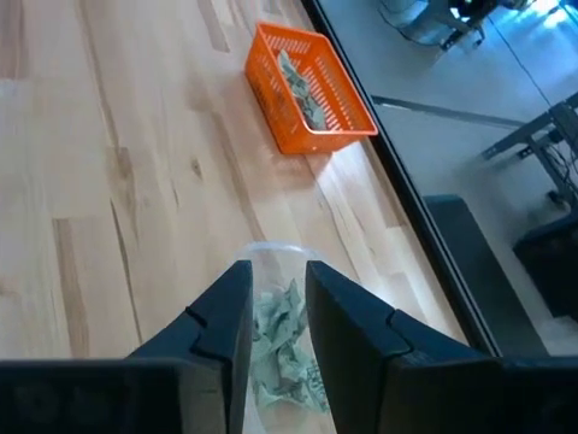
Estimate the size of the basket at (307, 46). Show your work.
Actual span: about 15.7 cm
Edge pixels: (276, 25), (333, 149)
Span in pixels = sqrt((333 - 276)^2 + (149 - 25)^2) = 136 px
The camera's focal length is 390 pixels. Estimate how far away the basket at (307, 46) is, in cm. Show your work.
Distance = focal length * actual span / span in pixels = 390 * 15.7 / 136 = 45.0 cm
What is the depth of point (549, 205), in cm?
284.6
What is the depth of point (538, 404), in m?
0.037
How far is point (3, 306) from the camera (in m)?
0.240
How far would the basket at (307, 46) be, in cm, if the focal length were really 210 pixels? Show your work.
Distance = focal length * actual span / span in pixels = 210 * 15.7 / 136 = 24.2 cm
